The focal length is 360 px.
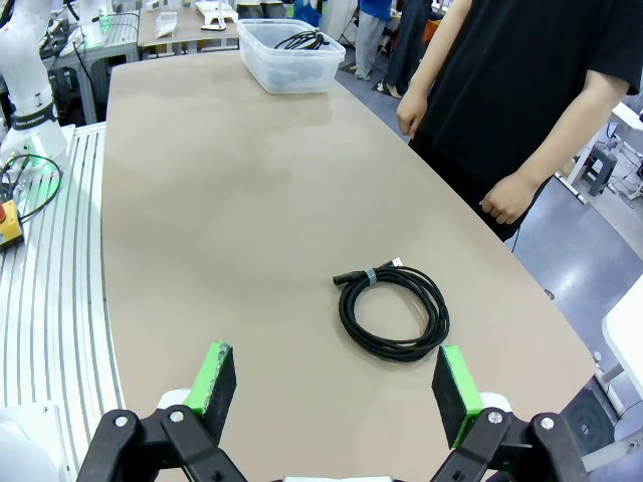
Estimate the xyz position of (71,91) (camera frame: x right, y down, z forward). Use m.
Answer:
(-1.760, -1.100, 1.925)

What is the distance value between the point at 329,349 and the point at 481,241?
33.3 cm

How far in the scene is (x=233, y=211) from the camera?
0.517m

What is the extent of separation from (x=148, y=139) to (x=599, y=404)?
1475 mm

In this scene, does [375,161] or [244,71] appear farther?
[244,71]

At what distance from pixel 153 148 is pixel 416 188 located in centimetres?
48.5

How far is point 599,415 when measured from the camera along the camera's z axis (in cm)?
84.8

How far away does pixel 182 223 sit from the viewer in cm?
48.3

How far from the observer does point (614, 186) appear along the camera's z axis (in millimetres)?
2886

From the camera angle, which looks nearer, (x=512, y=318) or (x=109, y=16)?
(x=512, y=318)

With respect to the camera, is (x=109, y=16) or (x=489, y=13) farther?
(x=109, y=16)

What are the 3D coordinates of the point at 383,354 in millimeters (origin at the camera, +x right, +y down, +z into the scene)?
(66, 117, 389)

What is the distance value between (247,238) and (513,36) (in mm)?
655

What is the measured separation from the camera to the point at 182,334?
373mm

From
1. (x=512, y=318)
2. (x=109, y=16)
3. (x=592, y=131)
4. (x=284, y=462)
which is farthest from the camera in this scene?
(x=109, y=16)

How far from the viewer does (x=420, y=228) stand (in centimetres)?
55.9

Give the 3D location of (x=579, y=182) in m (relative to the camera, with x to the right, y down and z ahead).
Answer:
(2.300, -0.606, 2.666)

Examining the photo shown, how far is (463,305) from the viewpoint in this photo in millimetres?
468

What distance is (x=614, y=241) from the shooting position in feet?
7.331

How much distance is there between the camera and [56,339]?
1.519 feet

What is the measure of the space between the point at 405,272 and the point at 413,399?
0.169m

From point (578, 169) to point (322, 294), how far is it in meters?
2.914

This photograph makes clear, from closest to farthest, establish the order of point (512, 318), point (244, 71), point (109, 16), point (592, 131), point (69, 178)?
point (512, 318) → point (592, 131) → point (69, 178) → point (244, 71) → point (109, 16)
